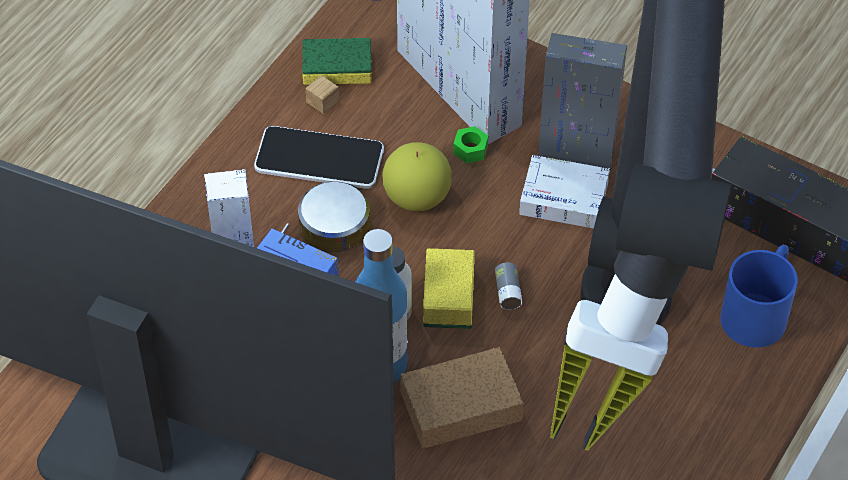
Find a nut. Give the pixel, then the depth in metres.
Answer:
(470, 138), 2.484 metres

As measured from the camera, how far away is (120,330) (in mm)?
1988

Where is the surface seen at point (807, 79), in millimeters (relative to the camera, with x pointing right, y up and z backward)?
(658, 275, -3456)

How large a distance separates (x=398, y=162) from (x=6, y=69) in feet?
4.267

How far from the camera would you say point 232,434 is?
6.951ft

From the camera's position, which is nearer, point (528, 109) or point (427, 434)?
point (427, 434)

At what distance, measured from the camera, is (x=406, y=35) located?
2535mm

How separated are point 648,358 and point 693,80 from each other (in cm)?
25.9

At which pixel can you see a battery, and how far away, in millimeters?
[508,286], 2326 millimeters

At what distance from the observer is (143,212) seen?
186.4 cm

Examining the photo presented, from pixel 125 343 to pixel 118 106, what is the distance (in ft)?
4.805

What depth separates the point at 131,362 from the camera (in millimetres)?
2029

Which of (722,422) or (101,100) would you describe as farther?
(101,100)

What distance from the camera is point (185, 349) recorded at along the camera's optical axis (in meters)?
2.020

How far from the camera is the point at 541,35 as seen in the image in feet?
11.535

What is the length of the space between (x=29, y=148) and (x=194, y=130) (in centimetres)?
27.5

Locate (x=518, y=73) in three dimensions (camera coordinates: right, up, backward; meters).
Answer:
(0.113, 0.200, -2.420)

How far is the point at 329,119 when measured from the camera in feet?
8.243

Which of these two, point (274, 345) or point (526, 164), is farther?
point (526, 164)
